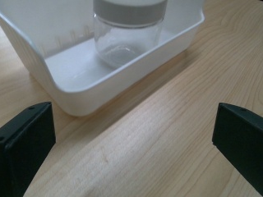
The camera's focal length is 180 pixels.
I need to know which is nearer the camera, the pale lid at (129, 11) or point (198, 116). The pale lid at (129, 11) is nearer.
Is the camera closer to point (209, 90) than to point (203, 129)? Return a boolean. false
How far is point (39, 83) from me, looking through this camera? Estimated at 20.8 centimeters.
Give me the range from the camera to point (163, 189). Depth: 15.2 centimeters.
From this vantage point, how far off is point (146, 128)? Approximately 18.8 centimeters.
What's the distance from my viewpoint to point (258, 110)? Estimated at 21.7 centimeters.
